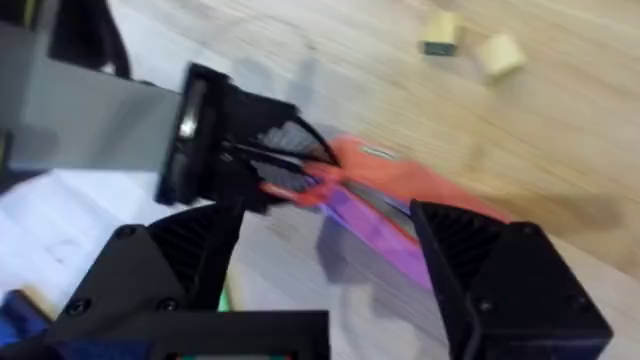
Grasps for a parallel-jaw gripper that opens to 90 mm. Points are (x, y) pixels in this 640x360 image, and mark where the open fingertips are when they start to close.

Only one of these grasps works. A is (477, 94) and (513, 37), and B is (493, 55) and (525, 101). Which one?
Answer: A

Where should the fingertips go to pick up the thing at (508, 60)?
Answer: [[461, 83], [530, 49]]

